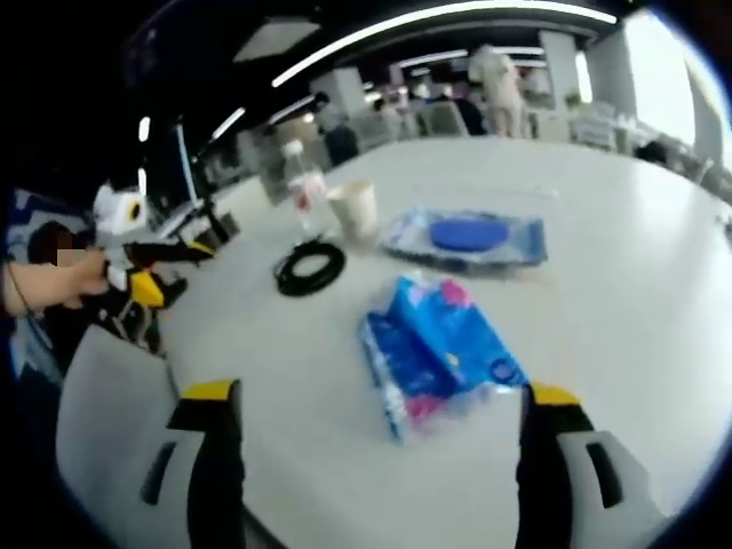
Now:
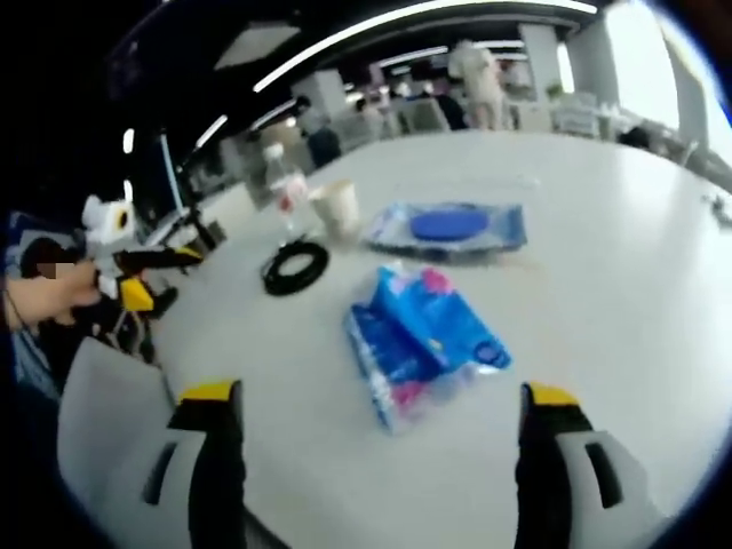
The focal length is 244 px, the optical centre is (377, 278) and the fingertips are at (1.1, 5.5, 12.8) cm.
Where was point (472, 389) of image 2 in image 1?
[487, 407]
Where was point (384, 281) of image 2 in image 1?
[403, 290]
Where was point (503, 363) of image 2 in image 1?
[518, 381]
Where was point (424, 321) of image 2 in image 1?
[442, 334]
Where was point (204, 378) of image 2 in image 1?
[211, 374]
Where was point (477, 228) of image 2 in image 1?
[497, 239]
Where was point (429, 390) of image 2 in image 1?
[445, 407]
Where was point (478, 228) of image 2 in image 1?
[498, 239]
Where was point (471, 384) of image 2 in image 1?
[486, 403]
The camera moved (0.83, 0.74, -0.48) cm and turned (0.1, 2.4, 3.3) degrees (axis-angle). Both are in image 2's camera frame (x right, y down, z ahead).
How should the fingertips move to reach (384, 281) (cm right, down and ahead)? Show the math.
Same point in image 1: (403, 290)
Lens distortion: small
Without the rotation = (403, 290) rotated by (-0.1, -2.4, -3.3) degrees = (393, 289)
Shift in x = 393 - 384 = 9 px, too small to triangulate
Depth ≈ 22.3 cm
Right of the camera = (x - centre x) × depth / focal length = (384 - 377) × 22.3 / 244 = 0.6 cm
Down from the camera = (y - centre y) × depth / focal length = (281 - 278) × 22.3 / 244 = 0.3 cm
Offset = (right, down, depth) - fingertips = (0.6, 0.3, 22.3) - (1.1, 5.5, 12.8) = (-0.5, -5.2, 9.5) cm
Between the fingers? no
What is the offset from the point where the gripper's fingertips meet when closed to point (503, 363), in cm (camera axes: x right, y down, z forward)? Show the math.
Same point in image 1: (518, 381)
Lens distortion: too large to triangulate
Depth ≈ 15.0 cm
Right of the camera ≈ 9.0 cm
Down from the camera ≈ 6.1 cm
Offset = (right, down, depth) - fingertips = (9.0, 6.1, 15.0) - (1.1, 5.5, 12.8) = (7.9, 0.6, 2.2) cm
Between the fingers? no
